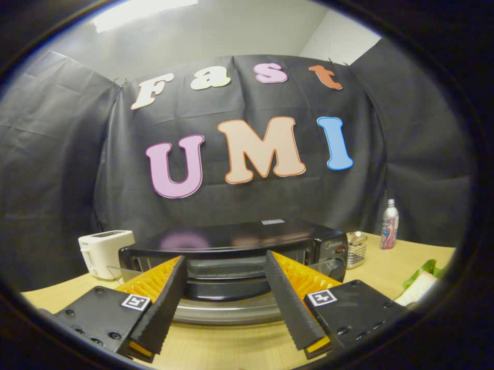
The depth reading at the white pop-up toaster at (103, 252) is 31.9 cm.
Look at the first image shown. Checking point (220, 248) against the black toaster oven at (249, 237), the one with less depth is point (220, 248).
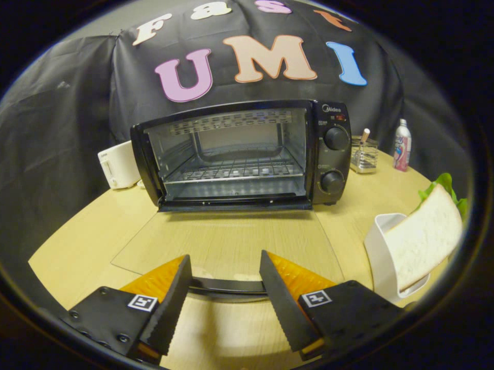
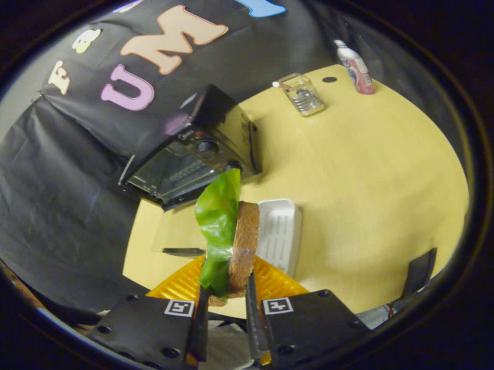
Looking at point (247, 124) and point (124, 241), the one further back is point (124, 241).
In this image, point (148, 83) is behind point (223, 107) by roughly 18.7 cm.
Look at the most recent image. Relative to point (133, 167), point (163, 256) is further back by 6.9 cm.
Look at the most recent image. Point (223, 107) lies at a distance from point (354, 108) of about 33.0 cm.
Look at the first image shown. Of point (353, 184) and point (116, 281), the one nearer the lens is point (116, 281).
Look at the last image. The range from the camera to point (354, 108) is 31.9 cm.
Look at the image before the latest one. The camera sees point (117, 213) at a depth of 31.6 cm.
